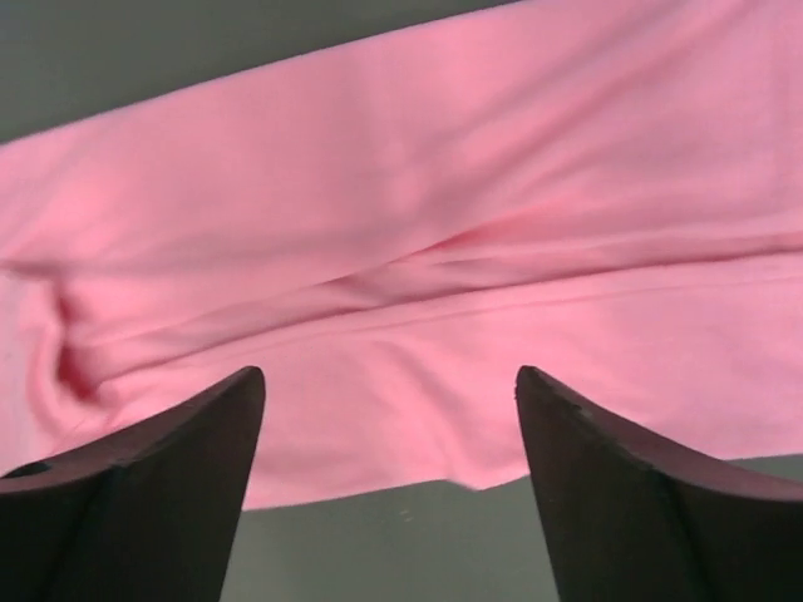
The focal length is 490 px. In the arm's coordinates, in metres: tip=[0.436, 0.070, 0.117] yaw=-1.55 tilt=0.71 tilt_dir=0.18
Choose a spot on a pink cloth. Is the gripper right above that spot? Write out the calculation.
Pink cloth: pixel (389, 220)
Spot straight below the gripper: (417, 312)
Error right in the image ≈ -0.013 m
Error up in the image ≈ 0.045 m
Image right, in the arm's axes = (cos(yaw), sin(yaw)) = (cos(-1.55), sin(-1.55)) = (0.021, -1.000)
Image up, in the arm's axes = (-sin(yaw), cos(yaw)) = (1.000, 0.021)
Move = error right * image right + error up * image up = -0.013 * (0.021, -1.000) + 0.045 * (1.000, 0.021) = (0.045, 0.014) m
Goal = tip + move = (0.436, 0.070) + (0.045, 0.014) = (0.481, 0.084) m
Length of the move = sqrt(0.045^2 + 0.014^2) = 0.047 m
Lined up (within 0.02 m)? 0.047 >= 0.02, so no
